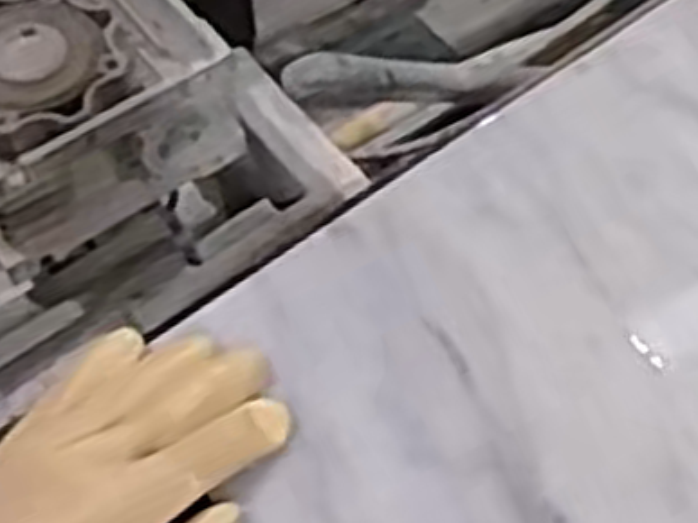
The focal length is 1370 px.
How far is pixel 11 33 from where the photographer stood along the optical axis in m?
0.690

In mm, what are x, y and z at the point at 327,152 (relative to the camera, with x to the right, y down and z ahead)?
(-12, -64, 801)

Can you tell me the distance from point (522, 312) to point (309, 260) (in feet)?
0.362

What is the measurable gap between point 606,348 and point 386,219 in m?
0.129

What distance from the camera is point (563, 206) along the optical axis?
27.56 inches

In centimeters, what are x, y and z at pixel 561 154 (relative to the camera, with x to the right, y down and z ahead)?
(11.2, -5.6, 71.4)

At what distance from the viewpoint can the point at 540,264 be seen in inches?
26.92

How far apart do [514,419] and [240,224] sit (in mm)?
208

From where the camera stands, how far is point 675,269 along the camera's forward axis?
684mm

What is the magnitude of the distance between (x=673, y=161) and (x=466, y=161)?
0.362 ft

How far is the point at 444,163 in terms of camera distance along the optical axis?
2.362 ft

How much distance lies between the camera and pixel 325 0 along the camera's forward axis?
3.316 ft

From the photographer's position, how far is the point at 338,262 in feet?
2.270

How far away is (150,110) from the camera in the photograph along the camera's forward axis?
0.686m

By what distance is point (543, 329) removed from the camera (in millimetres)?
666

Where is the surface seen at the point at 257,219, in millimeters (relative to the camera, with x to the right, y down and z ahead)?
(-50, -24, 766)
